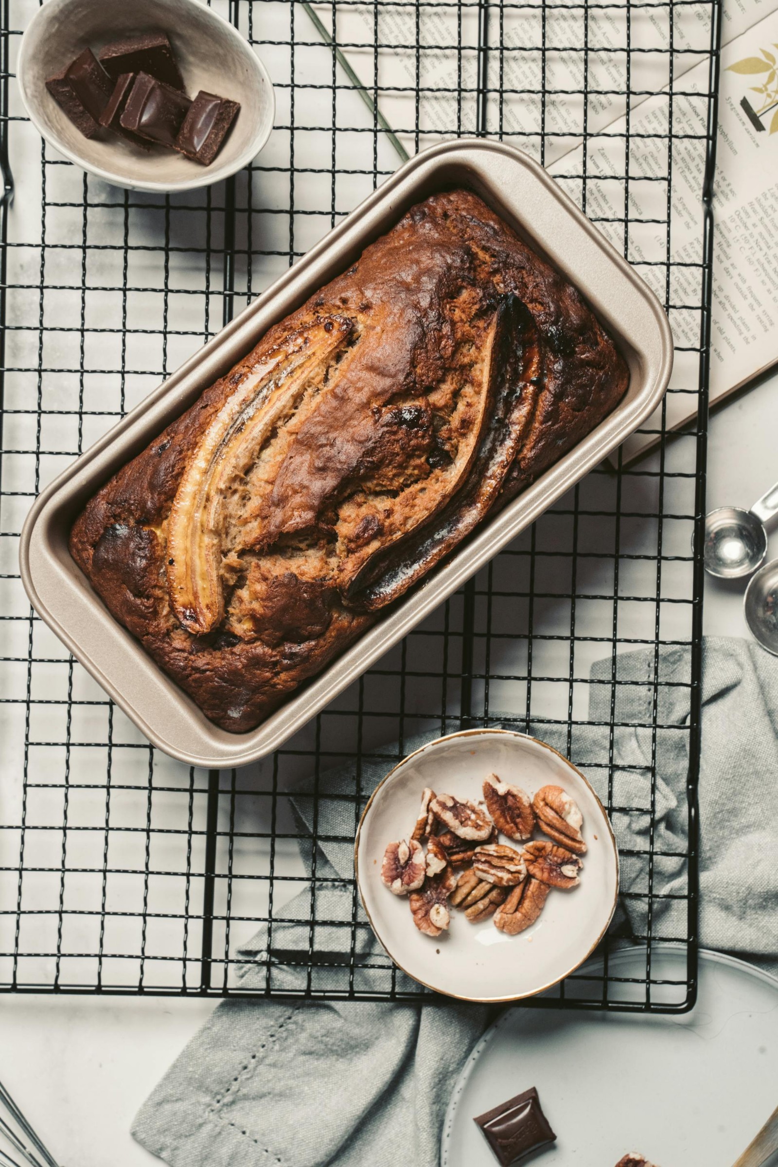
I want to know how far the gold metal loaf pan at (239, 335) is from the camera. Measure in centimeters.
50.2 cm
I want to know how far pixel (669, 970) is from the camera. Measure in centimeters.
57.1 cm
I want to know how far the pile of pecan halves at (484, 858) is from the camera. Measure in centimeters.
54.7 cm
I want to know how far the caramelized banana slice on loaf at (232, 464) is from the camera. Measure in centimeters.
48.4 cm
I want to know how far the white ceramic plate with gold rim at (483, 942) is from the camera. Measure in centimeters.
55.0 cm
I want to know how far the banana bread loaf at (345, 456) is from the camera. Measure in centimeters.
47.9 cm
